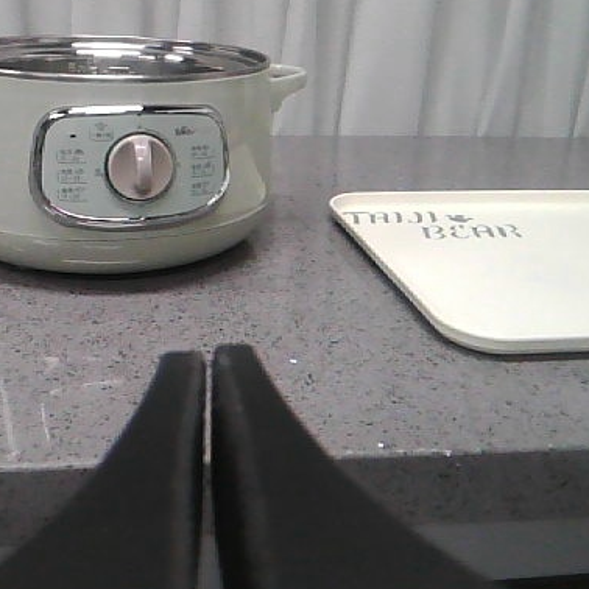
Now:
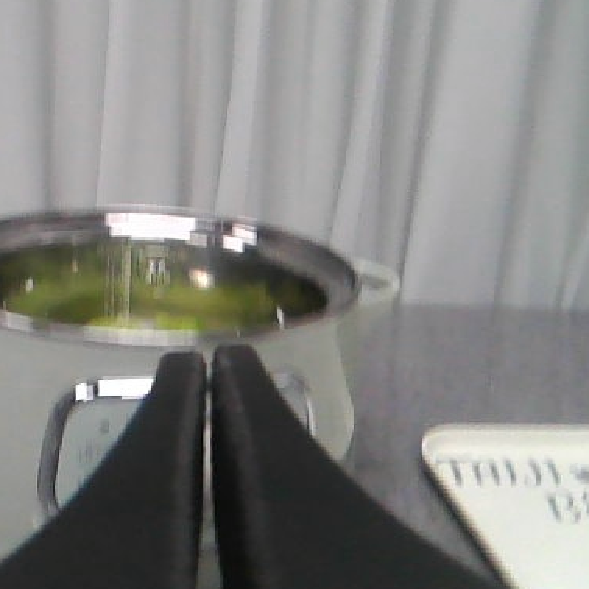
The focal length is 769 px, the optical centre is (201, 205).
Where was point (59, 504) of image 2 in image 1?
[44, 190]
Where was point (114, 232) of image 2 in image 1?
[80, 52]
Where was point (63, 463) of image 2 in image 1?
[45, 161]
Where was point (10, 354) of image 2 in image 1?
[1, 89]
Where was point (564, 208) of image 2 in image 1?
[479, 46]
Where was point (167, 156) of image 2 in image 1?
[130, 9]
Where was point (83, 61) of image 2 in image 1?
out of view
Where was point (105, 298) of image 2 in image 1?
hidden
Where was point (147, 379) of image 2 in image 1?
[101, 101]
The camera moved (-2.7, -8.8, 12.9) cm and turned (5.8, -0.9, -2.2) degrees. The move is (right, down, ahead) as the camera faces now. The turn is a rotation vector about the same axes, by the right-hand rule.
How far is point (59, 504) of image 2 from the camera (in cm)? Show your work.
In image 1: (44, 190)
Lens distortion: small
Corrected for the turn = (44, 190) rotated by (-5.8, 0.9, 2.2) degrees = (55, 262)
Parallax in y = 262 - 504 = -242 px
Pixels from centre = 262 - 205 = 57 px
Depth = (focal length * move down - pixels from centre * move ahead) / parallax = (769 * (-8.8) - 57 * 12.9) / (-242) = (-6767.2 - 735.3) / (-242) = -7502.5 / (-242) = 31.0 cm
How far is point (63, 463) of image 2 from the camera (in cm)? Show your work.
In image 1: (45, 161)
Lens distortion: small
Corrected for the turn = (45, 161) rotated by (-5.8, 0.9, 2.2) degrees = (58, 233)
Parallax in y = 233 - 463 = -230 px
Pixels from centre = 233 - 205 = 28 px
Depth = (focal length * move down - pixels from centre * move ahead) / parallax = (769 * (-8.8) - 28 * 12.9) / (-230) = (-6767.2 - 361.2) / (-230) = -7128.4 / (-230) = 31.0 cm
